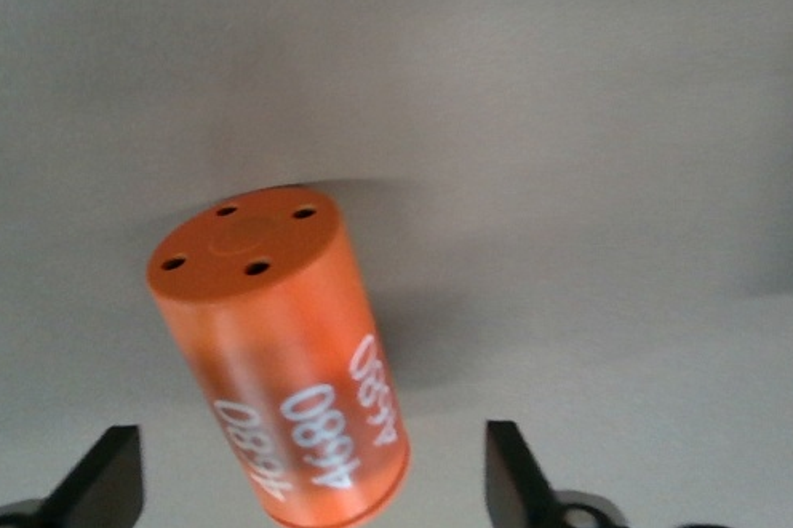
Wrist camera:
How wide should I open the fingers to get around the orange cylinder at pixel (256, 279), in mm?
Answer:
41 mm.
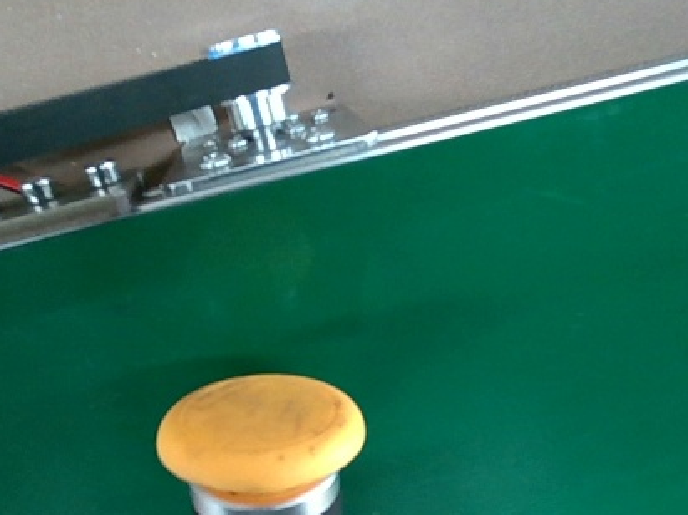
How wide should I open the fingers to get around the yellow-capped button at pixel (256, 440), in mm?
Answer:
42 mm.
